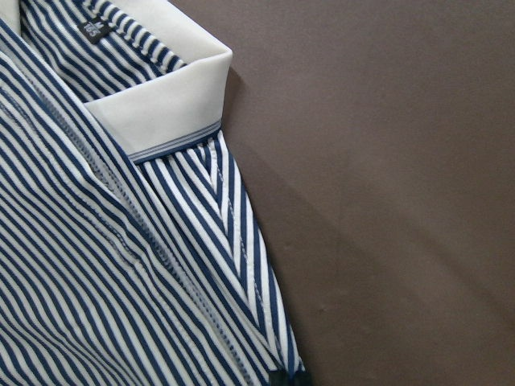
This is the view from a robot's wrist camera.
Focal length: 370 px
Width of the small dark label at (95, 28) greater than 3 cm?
No
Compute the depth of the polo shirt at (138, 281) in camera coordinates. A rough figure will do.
Approx. 19 cm
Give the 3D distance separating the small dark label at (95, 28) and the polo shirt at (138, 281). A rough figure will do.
Approx. 14 cm
